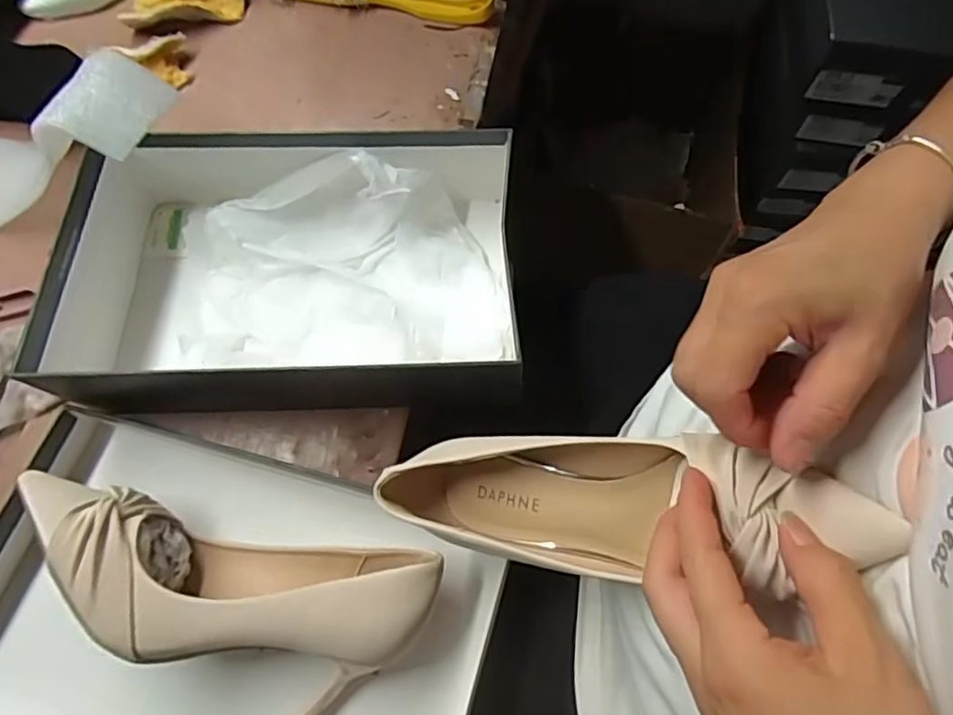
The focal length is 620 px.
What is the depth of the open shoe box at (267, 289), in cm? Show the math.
Endpoints: (22, 334), (517, 324)
Actual size ≈ 36.7 cm
Size in the image = √((517 − 22)² + (334 − 324)²) = 495 px
Depth = focal length × actual size / size in the image = 620 × 36.7 / 495 = 46.0 cm
